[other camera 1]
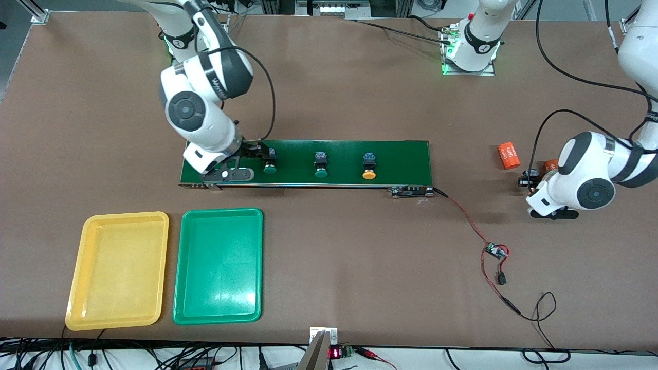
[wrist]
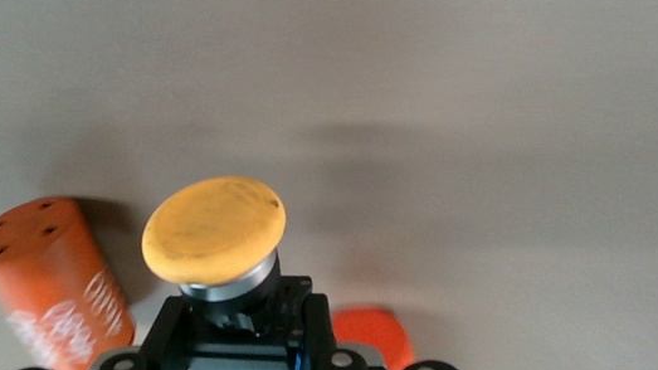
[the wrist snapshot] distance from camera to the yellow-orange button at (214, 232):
0.127 metres
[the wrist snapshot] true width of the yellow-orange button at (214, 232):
0.038 metres
